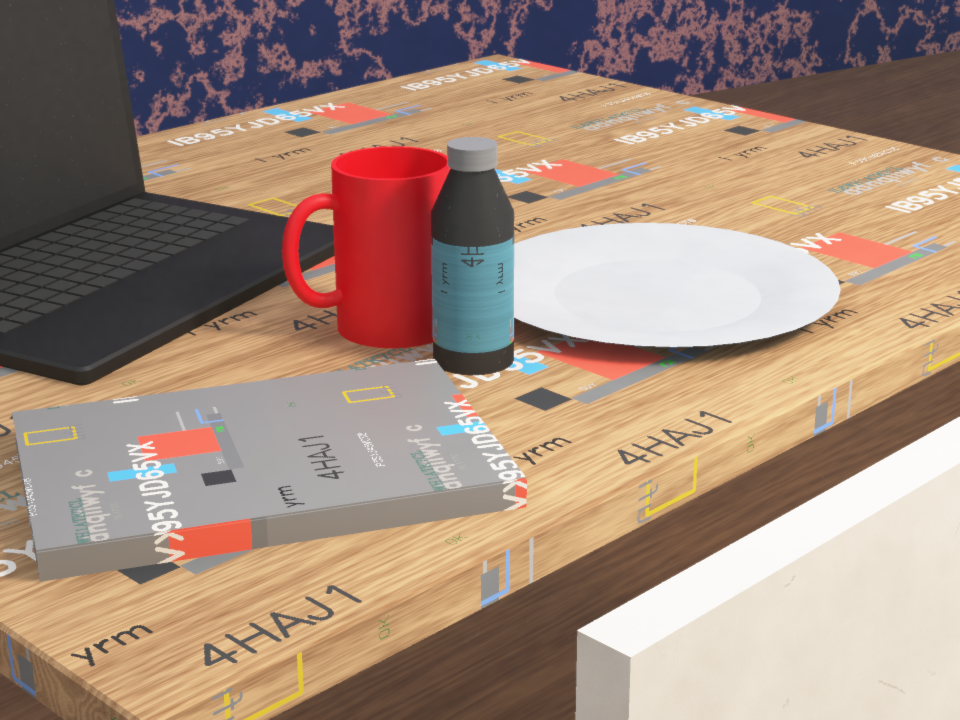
Compare the depth of the book seen at column 255, row 467 and the point at column 204, row 322; which is closer to the camera? Use a full sentence.
=> Looking at the book seen at column 255, row 467 and the point at column 204, row 322, what sits nearer the lens is the book seen at column 255, row 467.
Compare the depth of the point at column 154, row 155 and the laptop seen at column 96, row 216; which is closer to the camera? Use a full sentence.
=> Looking at the point at column 154, row 155 and the laptop seen at column 96, row 216, what sits nearer the lens is the laptop seen at column 96, row 216.
Compare the depth of the point at column 325, row 386 and the point at column 243, row 179; which is closer to the camera? Use a full sentence.
=> Looking at the point at column 325, row 386 and the point at column 243, row 179, what sits nearer the lens is the point at column 325, row 386.
Compare the depth of the point at column 37, row 277 and the bottle seen at column 472, row 263; which is closer to the camera? Use a full sentence.
=> Looking at the point at column 37, row 277 and the bottle seen at column 472, row 263, what sits nearer the lens is the bottle seen at column 472, row 263.
